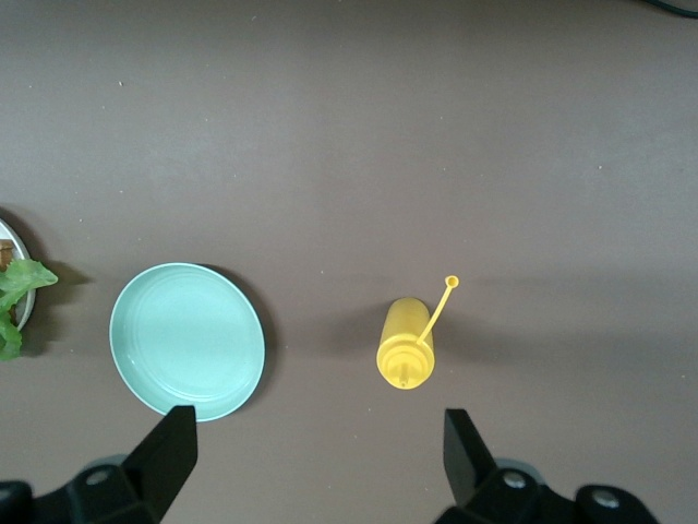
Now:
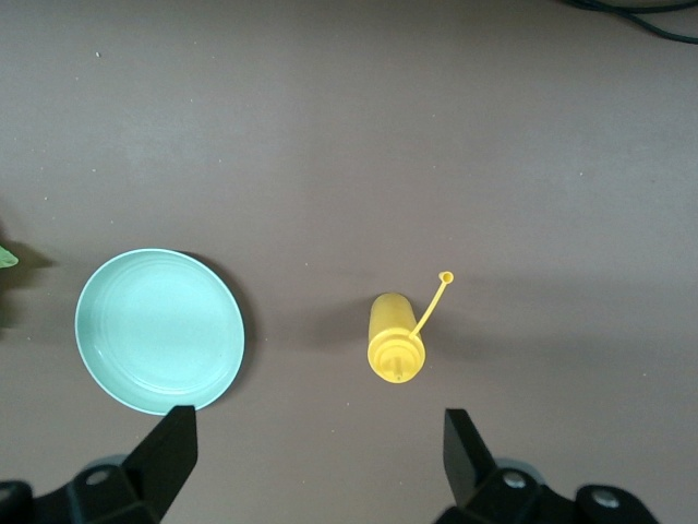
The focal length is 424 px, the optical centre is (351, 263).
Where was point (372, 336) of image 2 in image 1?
[381, 343]
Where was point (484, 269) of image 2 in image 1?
[501, 270]
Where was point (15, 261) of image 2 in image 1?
[56, 279]
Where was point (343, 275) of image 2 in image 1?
[358, 282]
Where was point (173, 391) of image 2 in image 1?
[201, 398]
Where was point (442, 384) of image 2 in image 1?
[463, 389]
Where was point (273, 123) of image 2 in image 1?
[283, 136]
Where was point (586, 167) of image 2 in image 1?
[604, 160]
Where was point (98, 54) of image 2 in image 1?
[121, 83]
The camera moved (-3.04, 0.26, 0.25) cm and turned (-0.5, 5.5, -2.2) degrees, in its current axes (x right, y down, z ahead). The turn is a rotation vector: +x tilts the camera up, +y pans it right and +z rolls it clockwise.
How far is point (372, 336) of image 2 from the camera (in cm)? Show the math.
In image 1: (381, 343)
Lens distortion: small
Corrected for the turn = (381, 343) rotated by (0.5, -5.5, 2.2) degrees = (337, 339)
Shift in x = 337 - 372 = -35 px
Pixels from centre = 337 - 351 = -14 px
Depth = (focal length × move right - pixels from centre × move ahead) / shift = (424 × (-3.04) - (-14) × 0.25) / (-35) = (-1288.96 - (-3.5)) / (-35) = -1285.46 / (-35) = 36.7 cm
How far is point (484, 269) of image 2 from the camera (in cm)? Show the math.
In image 1: (501, 270)
Lens distortion: small
Corrected for the turn = (501, 270) rotated by (0.5, -5.5, 2.2) degrees = (456, 271)
Shift in x = 456 - 484 = -28 px
Pixels from centre = 456 - 351 = 105 px
Depth = (focal length × move right - pixels from centre × move ahead) / shift = (424 × (-3.04) - 105 × 0.25) / (-28) = (-1288.96 - 26.25) / (-28) = -1315.21 / (-28) = 47.0 cm
